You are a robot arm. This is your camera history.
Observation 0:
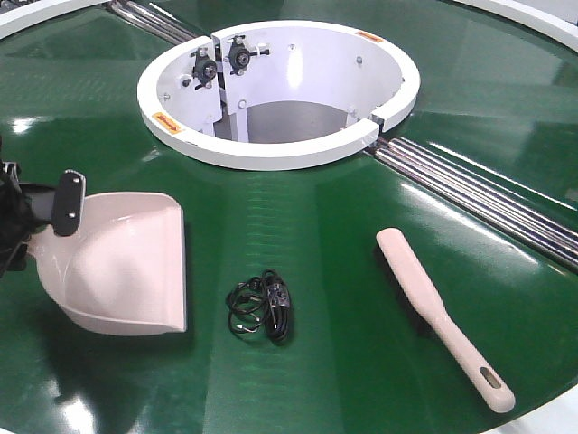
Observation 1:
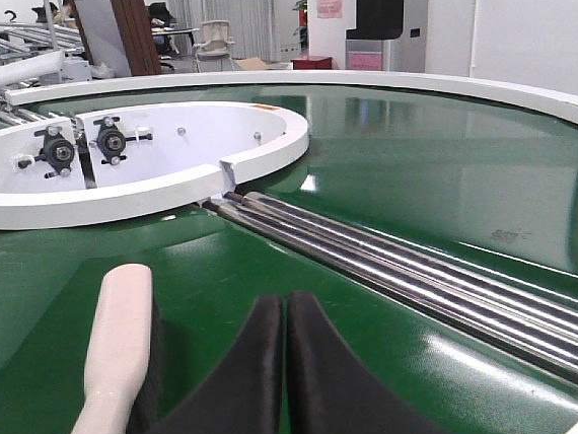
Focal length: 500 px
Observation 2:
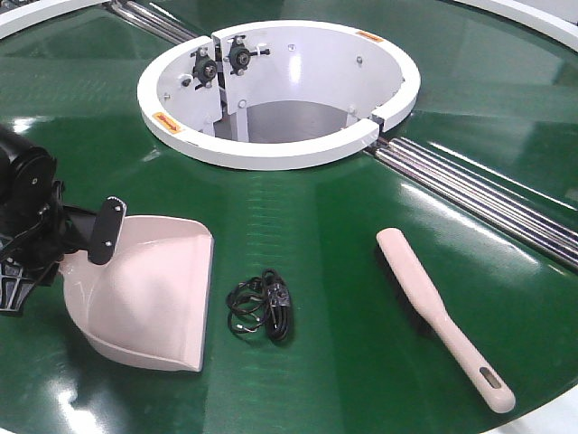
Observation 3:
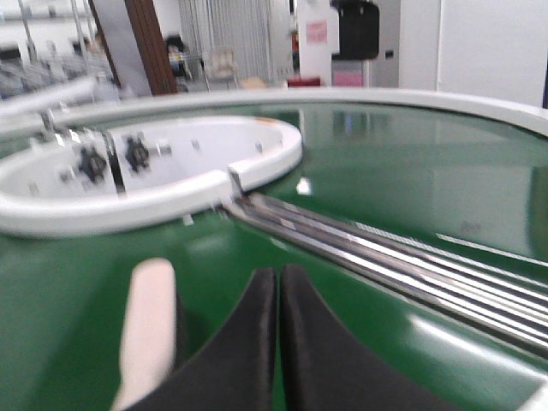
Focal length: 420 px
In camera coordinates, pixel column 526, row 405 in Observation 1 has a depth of 331 millimetres.
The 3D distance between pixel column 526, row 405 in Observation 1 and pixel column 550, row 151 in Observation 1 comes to 577 millimetres.
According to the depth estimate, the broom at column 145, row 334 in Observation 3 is 307 millimetres from the camera.
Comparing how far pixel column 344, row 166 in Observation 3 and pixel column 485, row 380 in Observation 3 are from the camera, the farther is pixel column 344, row 166 in Observation 3.
